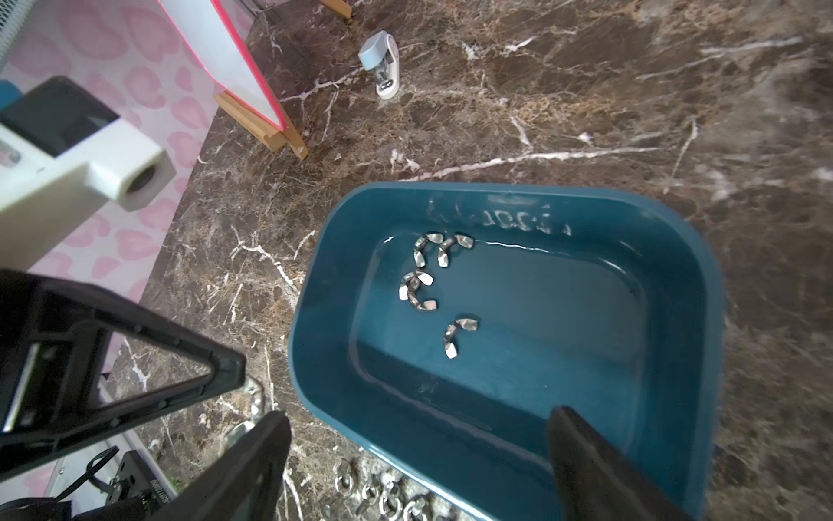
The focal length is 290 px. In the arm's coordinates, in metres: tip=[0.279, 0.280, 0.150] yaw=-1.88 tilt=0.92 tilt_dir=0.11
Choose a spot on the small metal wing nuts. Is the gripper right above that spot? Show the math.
Small metal wing nuts: pixel (417, 255)
Going straight down, the gripper lands at: (503, 401)
Error right in the picture ≈ -0.063 m
Error up in the picture ≈ 0.110 m
Picture right, in the arm's axes = (cos(yaw), sin(yaw)) = (cos(-1.88), sin(-1.88)) = (-0.304, -0.953)
Picture up, in the arm's axes = (-sin(yaw), cos(yaw)) = (0.953, -0.304)
Move = error right × picture right + error up × picture up = -0.063 × (-0.304, -0.953) + 0.110 × (0.953, -0.304) = (0.124, 0.027) m
Target = tip + move = (0.279, 0.280) + (0.124, 0.027) = (0.403, 0.307) m
Length of the move = √(0.124² + 0.027²) = 0.127 m
Lined up (within 0.02 m)? 0.127 ≥ 0.02, so no
